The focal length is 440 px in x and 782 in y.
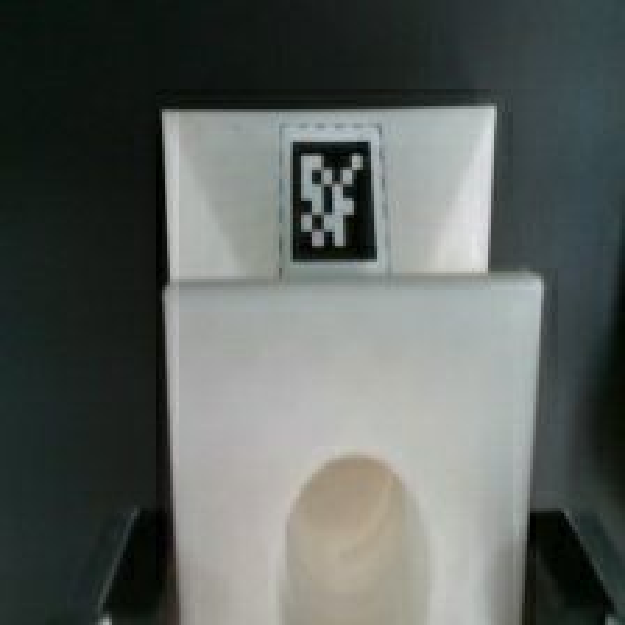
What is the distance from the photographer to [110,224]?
0.413 ft

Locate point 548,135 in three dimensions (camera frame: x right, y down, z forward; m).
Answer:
(0.067, -0.028, 0.128)

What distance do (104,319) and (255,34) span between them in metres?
0.064

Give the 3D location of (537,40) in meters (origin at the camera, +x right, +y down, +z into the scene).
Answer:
(0.062, -0.042, 0.124)

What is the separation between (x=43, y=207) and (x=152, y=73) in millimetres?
38

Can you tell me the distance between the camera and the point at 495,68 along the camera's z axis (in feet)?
0.409

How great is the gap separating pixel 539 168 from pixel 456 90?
0.093 ft

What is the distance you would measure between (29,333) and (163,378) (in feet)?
0.127

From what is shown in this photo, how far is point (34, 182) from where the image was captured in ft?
0.406

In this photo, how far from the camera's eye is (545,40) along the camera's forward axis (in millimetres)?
125

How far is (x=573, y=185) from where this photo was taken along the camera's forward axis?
0.426 ft

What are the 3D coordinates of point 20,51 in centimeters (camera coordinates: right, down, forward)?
(-8.0, -3.9, 12.0)

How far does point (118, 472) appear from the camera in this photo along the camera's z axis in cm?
13.5

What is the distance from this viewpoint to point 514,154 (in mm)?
128

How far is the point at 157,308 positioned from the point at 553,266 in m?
0.118

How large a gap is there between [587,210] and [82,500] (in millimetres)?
160

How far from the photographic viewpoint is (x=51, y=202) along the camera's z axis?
125mm

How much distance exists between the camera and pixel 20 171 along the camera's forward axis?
0.123m
